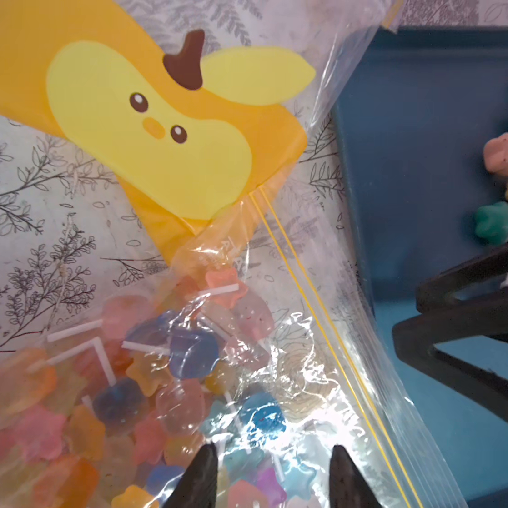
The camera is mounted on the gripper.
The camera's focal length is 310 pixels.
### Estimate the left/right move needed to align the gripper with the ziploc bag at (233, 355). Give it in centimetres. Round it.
It's 2 cm left.

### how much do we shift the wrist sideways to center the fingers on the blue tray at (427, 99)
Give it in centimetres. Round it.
Close to 9 cm right.

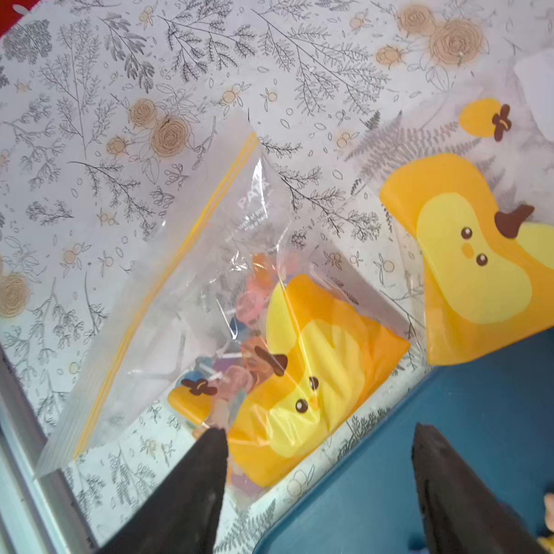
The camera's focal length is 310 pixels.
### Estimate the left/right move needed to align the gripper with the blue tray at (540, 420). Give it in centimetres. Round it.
It's 15 cm right.

